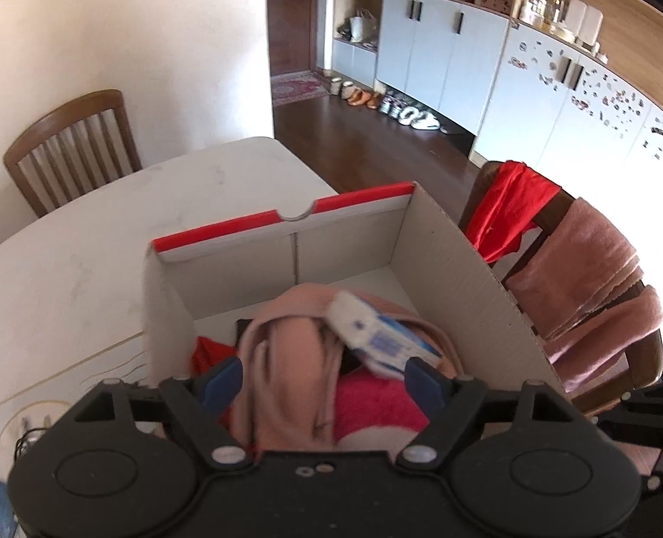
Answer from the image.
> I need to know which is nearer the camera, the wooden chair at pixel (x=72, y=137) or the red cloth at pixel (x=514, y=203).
The red cloth
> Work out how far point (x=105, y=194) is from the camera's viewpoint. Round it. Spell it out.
Thirty-eight centimetres
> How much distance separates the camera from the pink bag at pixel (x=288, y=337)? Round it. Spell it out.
Eighteen centimetres
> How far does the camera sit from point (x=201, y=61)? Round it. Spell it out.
Eighty-seven centimetres
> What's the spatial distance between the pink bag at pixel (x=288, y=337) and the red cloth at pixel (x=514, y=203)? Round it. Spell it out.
Forty-three centimetres
